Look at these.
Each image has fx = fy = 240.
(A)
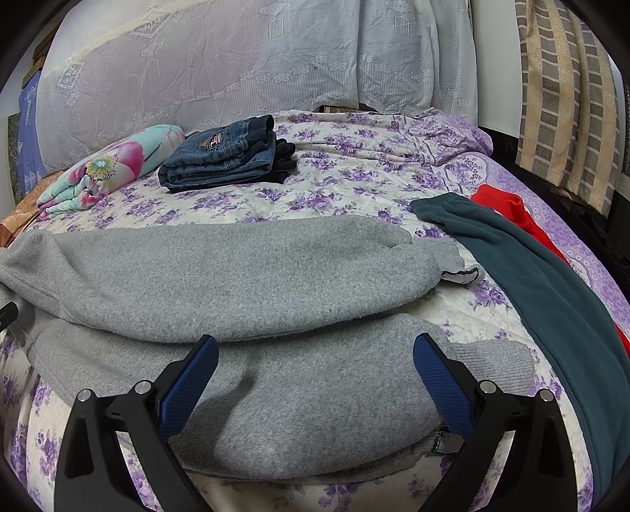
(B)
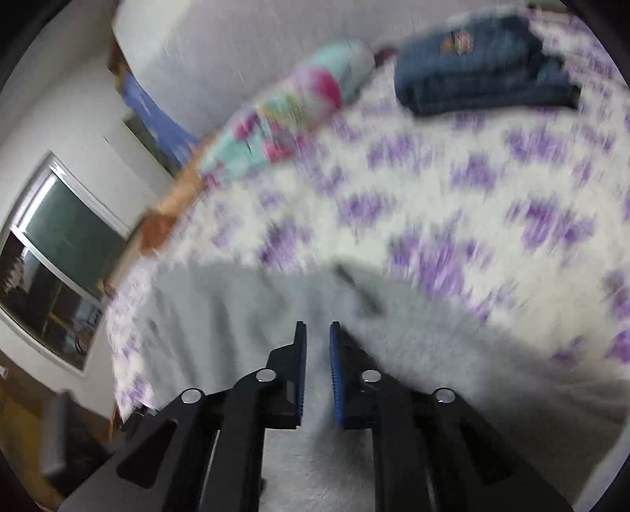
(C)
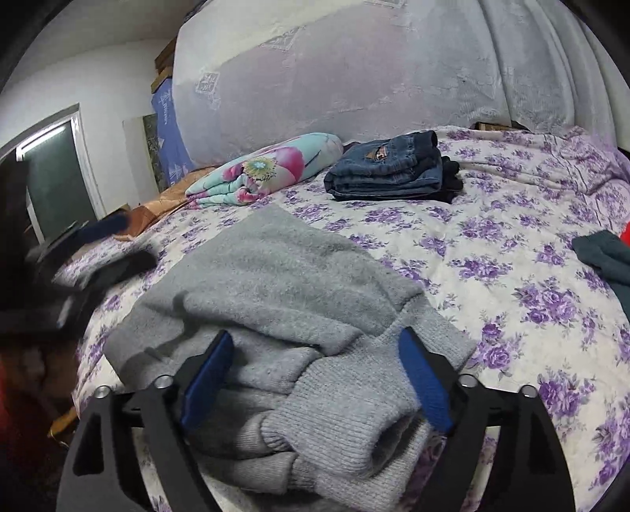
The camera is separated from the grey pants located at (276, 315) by 4.8 inches.
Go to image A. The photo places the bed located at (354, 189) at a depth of 14.8 inches.
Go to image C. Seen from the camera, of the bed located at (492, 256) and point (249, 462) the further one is the bed located at (492, 256).
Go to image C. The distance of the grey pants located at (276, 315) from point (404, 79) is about 30.5 inches.
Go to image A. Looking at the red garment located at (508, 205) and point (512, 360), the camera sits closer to point (512, 360).
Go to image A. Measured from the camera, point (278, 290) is 6.7 inches away.
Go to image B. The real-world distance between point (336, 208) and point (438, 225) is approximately 4.2 inches.
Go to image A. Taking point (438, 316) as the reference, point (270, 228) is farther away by 2.2 inches.
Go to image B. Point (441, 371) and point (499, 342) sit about 1.3 inches from each other.
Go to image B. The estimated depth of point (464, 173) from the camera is 6.2 inches.
